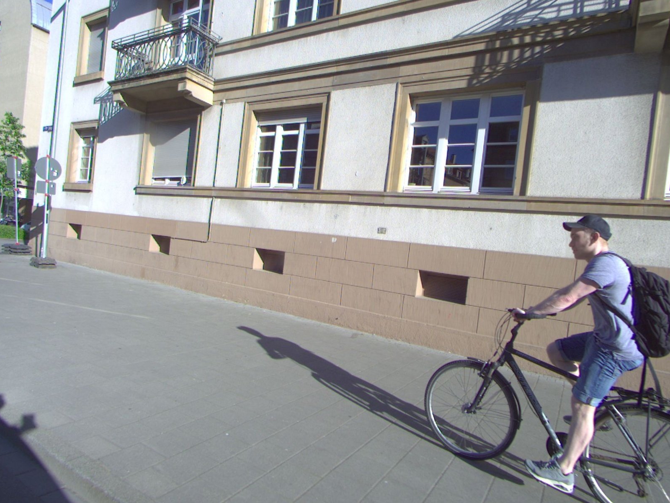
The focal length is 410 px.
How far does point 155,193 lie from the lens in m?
10.6

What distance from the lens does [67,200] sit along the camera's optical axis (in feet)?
42.6

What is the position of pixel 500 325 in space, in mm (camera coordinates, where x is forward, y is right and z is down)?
(6003, 2427, 1039)

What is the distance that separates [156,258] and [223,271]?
7.92 ft

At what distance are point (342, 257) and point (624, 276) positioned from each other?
537 cm

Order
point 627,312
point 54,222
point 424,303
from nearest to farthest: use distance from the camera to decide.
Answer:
point 627,312
point 424,303
point 54,222

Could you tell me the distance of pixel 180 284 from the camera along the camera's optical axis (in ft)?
32.5

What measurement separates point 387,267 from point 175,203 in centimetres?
591

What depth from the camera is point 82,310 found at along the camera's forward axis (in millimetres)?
6632

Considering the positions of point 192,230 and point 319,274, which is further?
point 192,230

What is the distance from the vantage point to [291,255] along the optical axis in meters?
8.15

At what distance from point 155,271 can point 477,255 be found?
7.86m

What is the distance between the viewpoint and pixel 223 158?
30.8ft

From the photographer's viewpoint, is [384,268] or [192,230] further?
[192,230]

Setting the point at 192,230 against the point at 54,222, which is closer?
the point at 192,230

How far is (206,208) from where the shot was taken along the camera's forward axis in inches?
378

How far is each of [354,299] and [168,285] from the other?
5.21 metres

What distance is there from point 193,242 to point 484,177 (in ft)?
21.5

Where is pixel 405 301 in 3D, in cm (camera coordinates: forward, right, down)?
(681, 118, 79)

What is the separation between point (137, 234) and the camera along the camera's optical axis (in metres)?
10.9

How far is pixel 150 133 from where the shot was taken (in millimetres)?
10948

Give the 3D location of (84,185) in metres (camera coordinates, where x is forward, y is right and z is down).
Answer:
(12.40, -7.45, -1.90)

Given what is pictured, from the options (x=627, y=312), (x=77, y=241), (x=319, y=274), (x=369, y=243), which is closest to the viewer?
(x=627, y=312)
